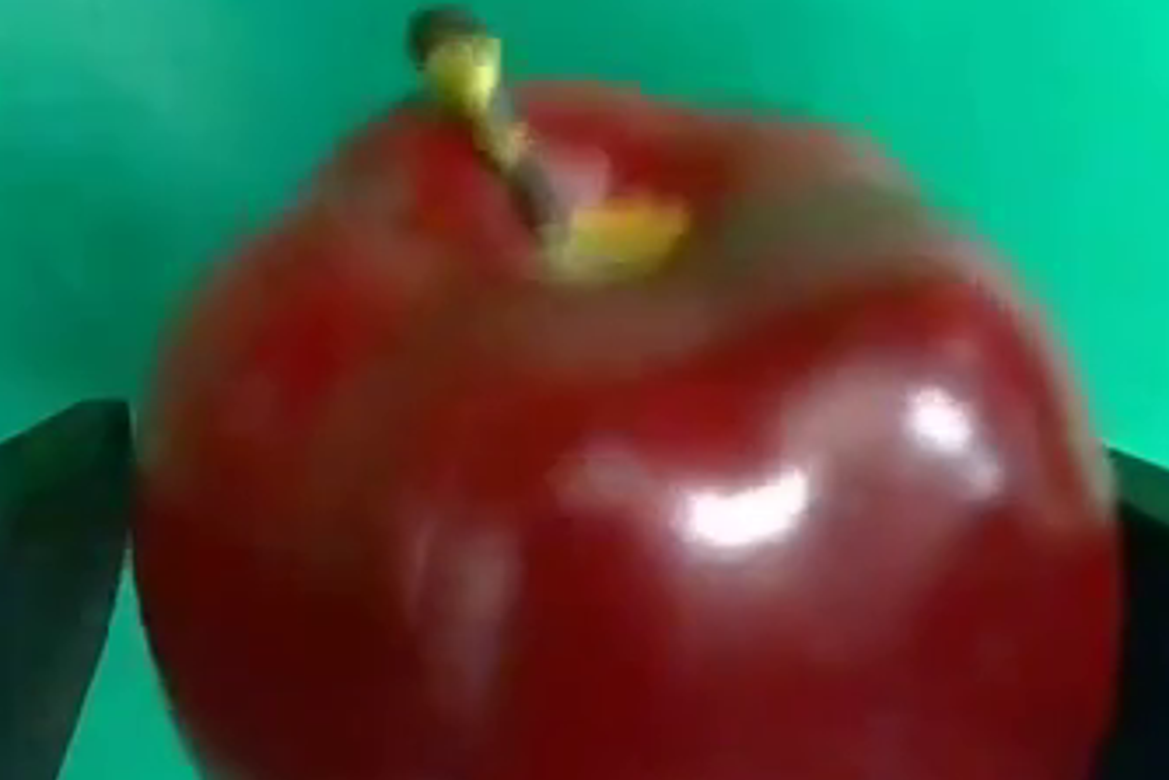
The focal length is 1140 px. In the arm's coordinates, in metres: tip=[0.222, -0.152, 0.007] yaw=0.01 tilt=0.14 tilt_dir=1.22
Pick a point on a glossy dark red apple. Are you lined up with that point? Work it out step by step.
Glossy dark red apple: pixel (628, 491)
Spot straight below the gripper: (545, 443)
Gap right in the image ≈ -0.001 m
Gap up in the image ≈ 0.015 m, ignoring height (the point only appears below the landing spot because of the viewpoint)
Image right, in the arm's axes = (cos(yaw), sin(yaw)) = (cos(0.01), sin(0.01)) = (1.000, 0.010)
Image up, in the arm's axes = (-sin(yaw), cos(yaw)) = (-0.010, 1.000)
Move = gap right × image right + gap up × image up = -0.001 × (1.000, 0.010) + 0.015 × (-0.010, 1.000) = (-0.001, 0.015) m
New position = tip + move = (0.222, -0.152) + (-0.001, 0.015) = (0.221, -0.137) m
Length of the move = √((-0.001)² + 0.015²) = 0.015 m
Lined up (within 0.02 m)? 0.015 < 0.02, so yes
